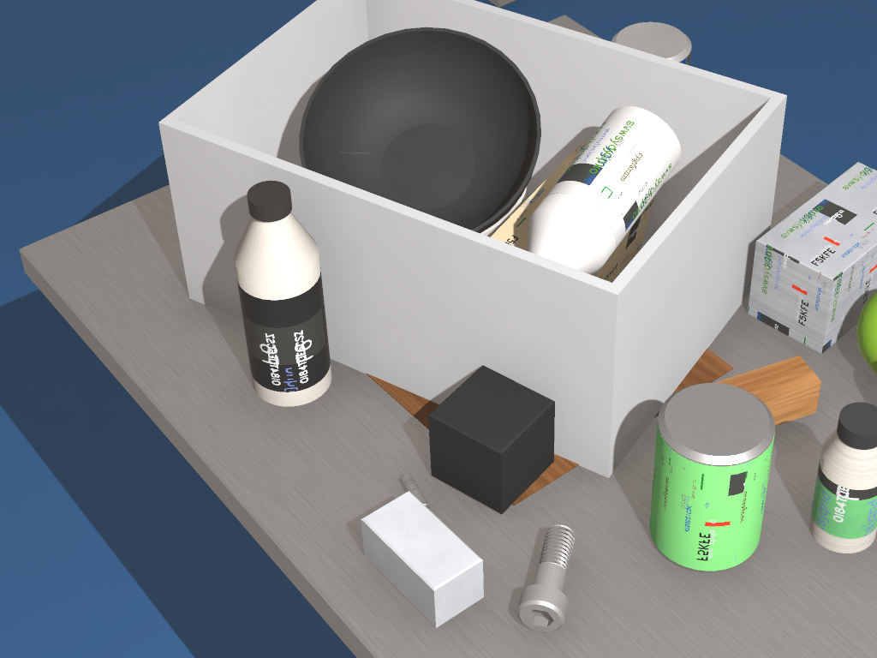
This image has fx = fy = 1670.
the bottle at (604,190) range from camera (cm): 118.5
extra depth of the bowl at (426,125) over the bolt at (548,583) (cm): 24.0
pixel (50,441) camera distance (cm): 210.6
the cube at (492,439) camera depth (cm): 111.8
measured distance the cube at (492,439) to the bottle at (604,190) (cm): 20.2
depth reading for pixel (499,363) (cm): 116.7
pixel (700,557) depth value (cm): 109.4
